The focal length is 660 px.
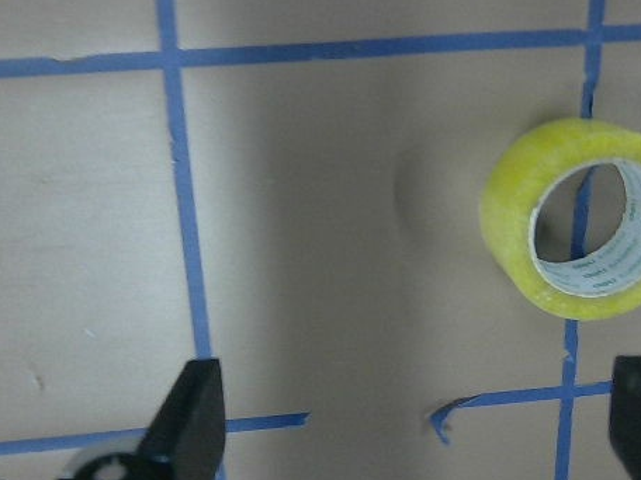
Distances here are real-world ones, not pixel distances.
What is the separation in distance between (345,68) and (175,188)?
120mm

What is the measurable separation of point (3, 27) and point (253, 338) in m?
0.224

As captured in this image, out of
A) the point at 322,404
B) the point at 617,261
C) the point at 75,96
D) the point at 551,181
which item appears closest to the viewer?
the point at 551,181

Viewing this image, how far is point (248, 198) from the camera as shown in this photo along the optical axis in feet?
1.277

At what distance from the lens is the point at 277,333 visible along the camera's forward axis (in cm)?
42.2

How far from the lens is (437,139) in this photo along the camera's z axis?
0.382 metres

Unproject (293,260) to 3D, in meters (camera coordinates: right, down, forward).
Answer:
(-0.017, 0.012, 0.405)

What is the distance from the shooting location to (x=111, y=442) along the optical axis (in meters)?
0.445

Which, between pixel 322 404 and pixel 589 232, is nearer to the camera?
pixel 589 232

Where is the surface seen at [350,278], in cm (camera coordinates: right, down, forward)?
(1.9, 2.4, 41.1)

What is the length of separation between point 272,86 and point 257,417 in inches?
8.56

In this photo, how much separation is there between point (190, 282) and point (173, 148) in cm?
8.3

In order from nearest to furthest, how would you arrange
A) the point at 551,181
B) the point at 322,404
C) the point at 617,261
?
1. the point at 551,181
2. the point at 617,261
3. the point at 322,404

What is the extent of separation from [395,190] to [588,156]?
11.1cm

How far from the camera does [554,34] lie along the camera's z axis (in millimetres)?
362

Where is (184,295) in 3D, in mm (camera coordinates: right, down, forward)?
(-82, 34, 410)

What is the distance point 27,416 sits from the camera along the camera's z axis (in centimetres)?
43.4

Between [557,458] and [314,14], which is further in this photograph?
[557,458]

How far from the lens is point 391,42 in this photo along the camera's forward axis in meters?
0.361

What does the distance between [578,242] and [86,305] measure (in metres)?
0.308

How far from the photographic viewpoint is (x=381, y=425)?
450 millimetres

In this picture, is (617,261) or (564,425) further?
(564,425)

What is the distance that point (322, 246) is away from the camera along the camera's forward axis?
1.319ft
